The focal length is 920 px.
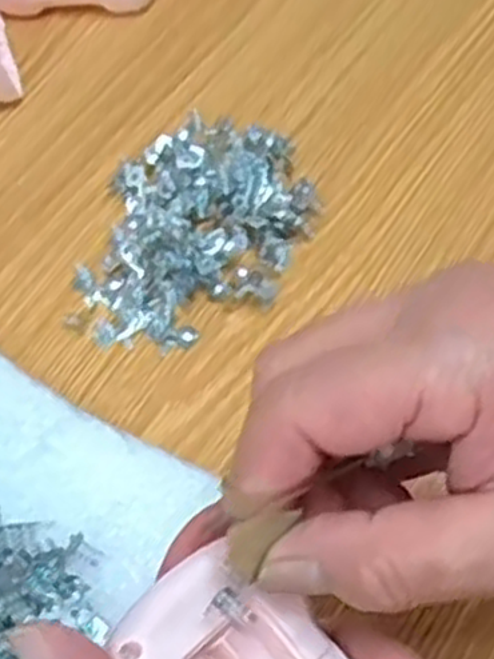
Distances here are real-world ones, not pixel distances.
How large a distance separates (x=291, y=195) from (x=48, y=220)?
0.352 feet

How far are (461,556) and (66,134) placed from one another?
30.9cm

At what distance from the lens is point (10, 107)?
1.480 ft

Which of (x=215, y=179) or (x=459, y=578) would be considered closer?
(x=459, y=578)

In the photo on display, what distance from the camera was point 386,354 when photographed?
19.6 cm

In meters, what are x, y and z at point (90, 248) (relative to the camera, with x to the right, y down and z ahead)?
(-0.067, -0.034, 0.399)

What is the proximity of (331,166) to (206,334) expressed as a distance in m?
0.104

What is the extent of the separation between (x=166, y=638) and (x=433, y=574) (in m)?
0.064

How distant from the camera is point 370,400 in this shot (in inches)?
7.61

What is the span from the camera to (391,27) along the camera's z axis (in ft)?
1.542

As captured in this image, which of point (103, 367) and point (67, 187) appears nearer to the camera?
point (103, 367)

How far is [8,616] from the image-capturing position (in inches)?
11.18

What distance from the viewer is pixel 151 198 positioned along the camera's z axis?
40.3cm

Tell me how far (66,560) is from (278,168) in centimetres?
19.9

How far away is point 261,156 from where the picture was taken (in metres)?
0.410

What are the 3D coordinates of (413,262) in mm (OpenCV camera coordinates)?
(69, -28, 390)

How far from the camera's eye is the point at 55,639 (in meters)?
0.209

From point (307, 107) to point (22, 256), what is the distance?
0.149m

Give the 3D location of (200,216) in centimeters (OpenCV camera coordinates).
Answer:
(-2.0, -4.7, 39.8)

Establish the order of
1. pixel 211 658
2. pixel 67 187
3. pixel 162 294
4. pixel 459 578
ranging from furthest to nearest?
pixel 67 187 > pixel 162 294 > pixel 211 658 > pixel 459 578

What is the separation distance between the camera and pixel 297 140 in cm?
42.5

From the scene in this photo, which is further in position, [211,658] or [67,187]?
[67,187]

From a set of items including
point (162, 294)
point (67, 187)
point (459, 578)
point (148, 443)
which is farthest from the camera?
point (67, 187)
